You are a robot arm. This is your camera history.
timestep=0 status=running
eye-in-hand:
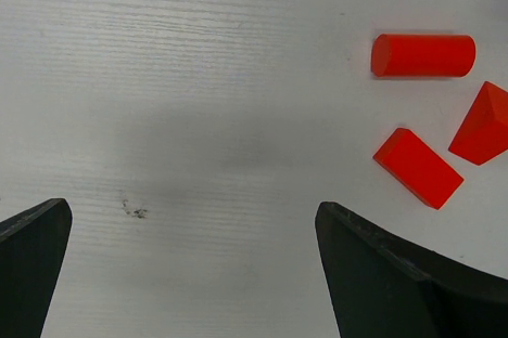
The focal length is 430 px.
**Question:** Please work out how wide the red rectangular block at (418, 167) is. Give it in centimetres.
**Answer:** 2.6 cm

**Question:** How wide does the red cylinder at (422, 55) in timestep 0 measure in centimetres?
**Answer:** 2.4 cm

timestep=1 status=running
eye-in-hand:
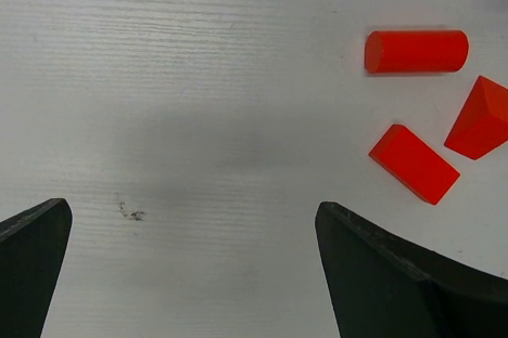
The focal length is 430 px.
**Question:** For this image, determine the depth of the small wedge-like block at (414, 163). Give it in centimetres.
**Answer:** 25.4 cm

